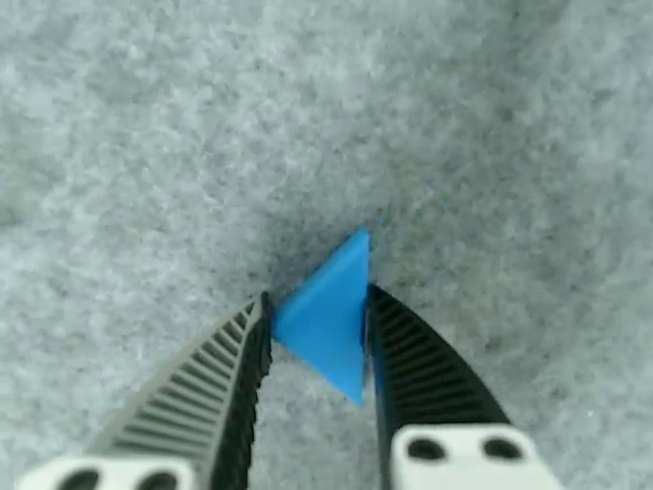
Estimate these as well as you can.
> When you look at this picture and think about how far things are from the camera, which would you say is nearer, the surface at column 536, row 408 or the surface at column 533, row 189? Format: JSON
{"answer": "surface at column 533, row 189"}
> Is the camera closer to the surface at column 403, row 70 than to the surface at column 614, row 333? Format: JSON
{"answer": true}
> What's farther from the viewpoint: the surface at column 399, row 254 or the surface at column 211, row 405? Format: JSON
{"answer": "surface at column 399, row 254"}
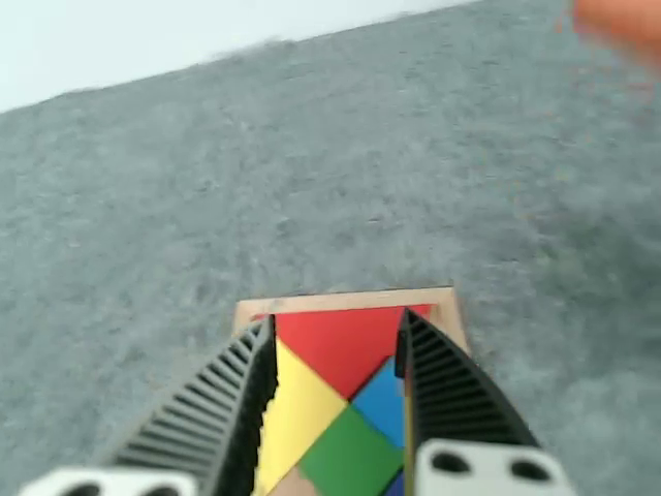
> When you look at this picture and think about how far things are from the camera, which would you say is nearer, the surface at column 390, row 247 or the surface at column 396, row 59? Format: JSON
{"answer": "surface at column 390, row 247"}
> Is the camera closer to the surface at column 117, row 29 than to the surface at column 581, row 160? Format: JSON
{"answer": false}
